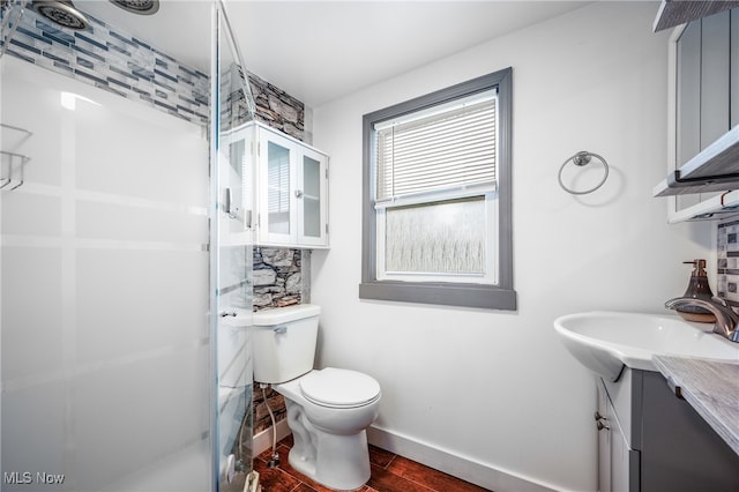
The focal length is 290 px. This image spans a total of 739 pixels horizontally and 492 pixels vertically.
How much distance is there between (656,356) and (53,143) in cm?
190

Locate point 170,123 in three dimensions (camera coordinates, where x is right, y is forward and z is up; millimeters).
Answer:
(-968, 1414, 597)

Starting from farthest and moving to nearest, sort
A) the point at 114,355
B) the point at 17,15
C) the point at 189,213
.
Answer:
the point at 189,213 > the point at 114,355 > the point at 17,15

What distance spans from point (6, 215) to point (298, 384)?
1.34 metres

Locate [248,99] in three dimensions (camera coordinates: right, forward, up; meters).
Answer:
(-0.63, 1.52, 0.76)

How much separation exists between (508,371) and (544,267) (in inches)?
20.6

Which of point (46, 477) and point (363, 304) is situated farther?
point (363, 304)

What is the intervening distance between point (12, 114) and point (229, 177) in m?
0.67

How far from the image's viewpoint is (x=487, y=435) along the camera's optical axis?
4.72ft

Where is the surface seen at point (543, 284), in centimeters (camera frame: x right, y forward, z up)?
(80, 134, -18)

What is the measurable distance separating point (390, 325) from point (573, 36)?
167cm

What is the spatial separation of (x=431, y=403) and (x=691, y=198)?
1.42 meters

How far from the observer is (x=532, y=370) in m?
1.34

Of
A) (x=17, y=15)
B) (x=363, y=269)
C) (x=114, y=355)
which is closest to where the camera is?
(x=17, y=15)

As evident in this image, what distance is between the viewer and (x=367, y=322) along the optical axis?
71.8 inches

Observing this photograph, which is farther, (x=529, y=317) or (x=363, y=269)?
(x=363, y=269)

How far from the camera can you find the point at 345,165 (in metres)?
1.96

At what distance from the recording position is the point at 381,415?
1750 mm

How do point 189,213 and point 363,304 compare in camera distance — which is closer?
point 189,213

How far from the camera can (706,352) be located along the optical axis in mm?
854

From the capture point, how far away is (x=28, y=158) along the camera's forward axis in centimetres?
98

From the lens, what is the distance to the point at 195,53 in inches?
57.3

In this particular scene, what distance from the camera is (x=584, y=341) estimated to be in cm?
82
